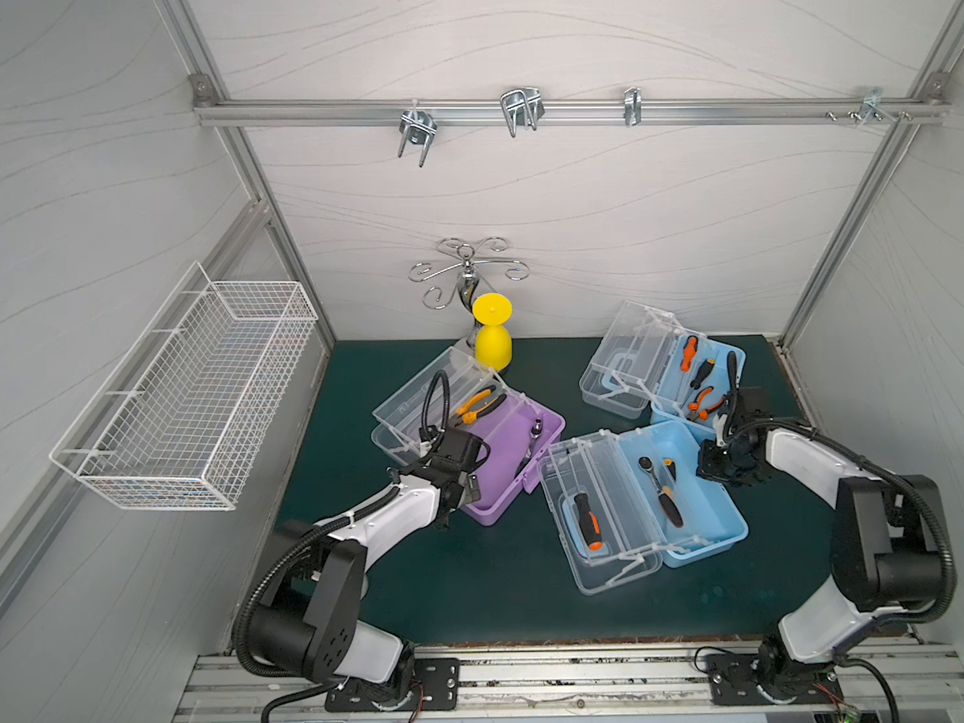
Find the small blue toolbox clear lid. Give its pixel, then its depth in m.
(628, 372), 1.038 m
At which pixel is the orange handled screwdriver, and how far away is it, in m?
(692, 346), 1.106 m
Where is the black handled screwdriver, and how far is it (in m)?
(705, 370), 1.160 m
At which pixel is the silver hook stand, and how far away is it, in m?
(462, 277), 0.965 m
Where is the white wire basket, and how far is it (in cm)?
(203, 384), 73.2 cm
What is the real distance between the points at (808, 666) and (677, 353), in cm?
66.0
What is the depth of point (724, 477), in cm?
86.0
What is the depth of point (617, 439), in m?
0.953
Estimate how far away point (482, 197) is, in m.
0.963
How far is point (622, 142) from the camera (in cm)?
88.6
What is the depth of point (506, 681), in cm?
76.1
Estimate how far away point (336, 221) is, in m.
1.003
